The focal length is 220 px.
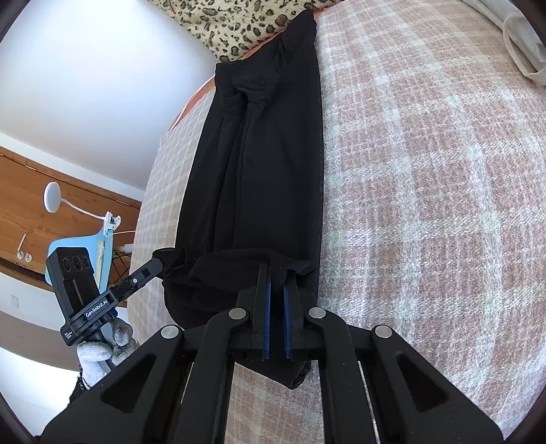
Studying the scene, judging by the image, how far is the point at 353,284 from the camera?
0.366ft

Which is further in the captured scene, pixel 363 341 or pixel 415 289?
pixel 415 289

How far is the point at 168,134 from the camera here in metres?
0.58

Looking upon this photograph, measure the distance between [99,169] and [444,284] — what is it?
190.7 cm

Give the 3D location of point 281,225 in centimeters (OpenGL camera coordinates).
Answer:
(0.6, -0.2, -15.0)

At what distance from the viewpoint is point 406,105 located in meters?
0.11

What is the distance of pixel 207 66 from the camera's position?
1.604ft

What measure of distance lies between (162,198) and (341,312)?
403mm

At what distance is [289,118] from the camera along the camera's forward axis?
0.17 meters

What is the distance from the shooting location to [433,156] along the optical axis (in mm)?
94

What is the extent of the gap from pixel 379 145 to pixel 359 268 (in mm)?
79

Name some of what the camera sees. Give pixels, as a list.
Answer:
- white lamp (52, 201)

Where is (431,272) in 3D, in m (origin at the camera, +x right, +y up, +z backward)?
(0.079, -0.026, -0.084)

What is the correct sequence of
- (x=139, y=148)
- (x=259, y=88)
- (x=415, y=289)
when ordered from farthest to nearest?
(x=139, y=148)
(x=259, y=88)
(x=415, y=289)

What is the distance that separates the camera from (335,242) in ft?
0.41

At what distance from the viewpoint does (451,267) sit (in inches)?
3.04

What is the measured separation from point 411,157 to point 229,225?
15.1 centimetres

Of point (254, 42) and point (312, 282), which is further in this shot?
point (254, 42)
